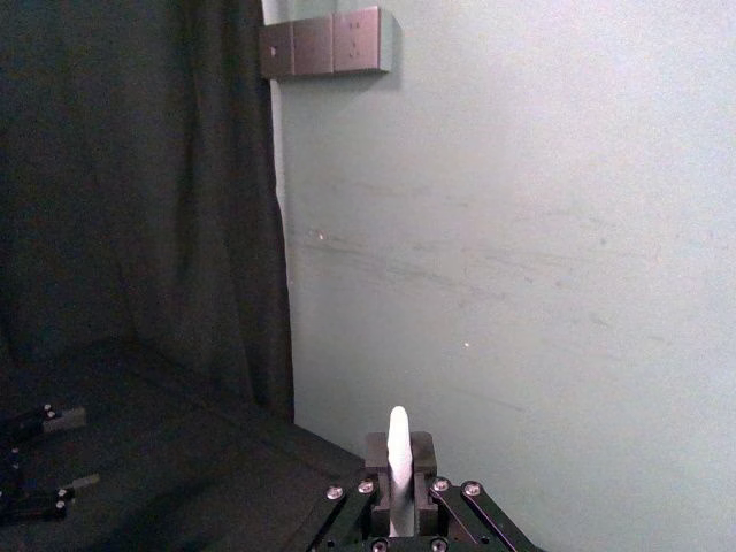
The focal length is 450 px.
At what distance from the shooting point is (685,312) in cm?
58.4

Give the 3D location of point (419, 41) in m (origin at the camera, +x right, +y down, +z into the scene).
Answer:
(0.080, -0.361, 0.692)

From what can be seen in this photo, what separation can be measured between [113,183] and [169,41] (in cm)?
26.3

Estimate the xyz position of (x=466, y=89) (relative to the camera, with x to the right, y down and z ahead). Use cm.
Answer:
(14.7, -27.9, 67.1)

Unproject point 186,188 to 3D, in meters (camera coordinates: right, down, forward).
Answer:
(-0.342, -0.168, 0.855)

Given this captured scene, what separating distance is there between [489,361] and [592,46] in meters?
0.48

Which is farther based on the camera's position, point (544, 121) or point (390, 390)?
point (390, 390)

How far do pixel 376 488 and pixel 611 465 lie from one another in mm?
707

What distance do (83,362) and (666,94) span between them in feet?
3.13

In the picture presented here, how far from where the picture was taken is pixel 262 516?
1.561 feet

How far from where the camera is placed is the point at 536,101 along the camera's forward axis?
621 mm

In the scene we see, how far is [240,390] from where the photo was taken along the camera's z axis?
101.6 cm

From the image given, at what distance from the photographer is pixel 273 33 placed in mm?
804

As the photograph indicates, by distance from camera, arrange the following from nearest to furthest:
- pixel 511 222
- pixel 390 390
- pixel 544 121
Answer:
1. pixel 544 121
2. pixel 511 222
3. pixel 390 390

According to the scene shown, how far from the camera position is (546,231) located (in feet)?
2.16

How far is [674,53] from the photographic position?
52.3 cm

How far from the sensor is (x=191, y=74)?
0.81 metres

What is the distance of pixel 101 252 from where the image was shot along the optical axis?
0.81 meters

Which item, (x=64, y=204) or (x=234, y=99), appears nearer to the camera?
(x=64, y=204)

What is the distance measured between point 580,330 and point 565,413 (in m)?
0.14

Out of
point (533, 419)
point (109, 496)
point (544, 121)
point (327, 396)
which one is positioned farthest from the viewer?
point (327, 396)

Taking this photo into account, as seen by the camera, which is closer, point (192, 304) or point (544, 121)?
point (544, 121)

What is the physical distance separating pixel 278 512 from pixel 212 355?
0.56m
